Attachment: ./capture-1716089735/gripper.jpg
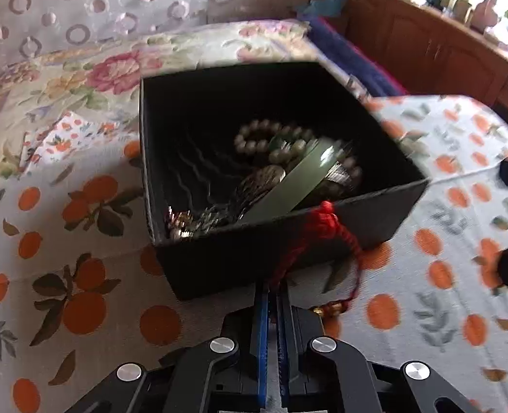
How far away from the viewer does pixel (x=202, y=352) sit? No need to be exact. Its depth is about 75 mm.
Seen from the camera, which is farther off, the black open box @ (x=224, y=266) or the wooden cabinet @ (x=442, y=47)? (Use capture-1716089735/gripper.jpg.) I think the wooden cabinet.
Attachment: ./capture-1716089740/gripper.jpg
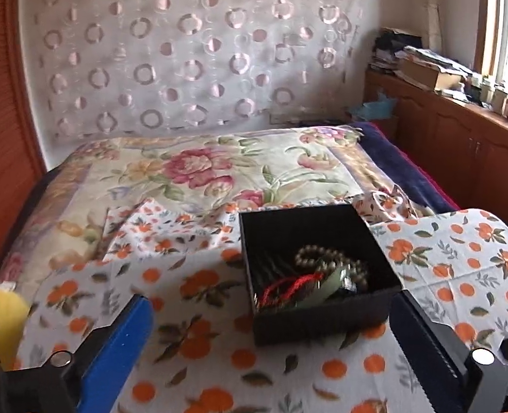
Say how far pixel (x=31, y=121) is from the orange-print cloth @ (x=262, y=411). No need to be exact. I'd say 1313 mm.
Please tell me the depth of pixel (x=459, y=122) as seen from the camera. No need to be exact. Close to 1255 mm.
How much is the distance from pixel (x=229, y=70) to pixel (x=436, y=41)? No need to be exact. Looks like 1490 mm.
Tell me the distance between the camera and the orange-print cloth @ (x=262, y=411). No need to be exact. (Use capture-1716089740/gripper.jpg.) 193 mm, roughly.
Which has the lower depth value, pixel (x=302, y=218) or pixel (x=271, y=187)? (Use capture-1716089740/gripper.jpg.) The nearer one is pixel (x=302, y=218).
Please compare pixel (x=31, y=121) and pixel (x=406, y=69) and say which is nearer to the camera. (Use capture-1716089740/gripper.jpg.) It's pixel (x=31, y=121).
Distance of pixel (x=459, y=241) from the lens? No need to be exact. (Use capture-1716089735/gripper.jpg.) Maybe 171 mm.
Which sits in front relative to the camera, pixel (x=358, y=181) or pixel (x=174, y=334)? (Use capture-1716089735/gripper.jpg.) pixel (x=174, y=334)
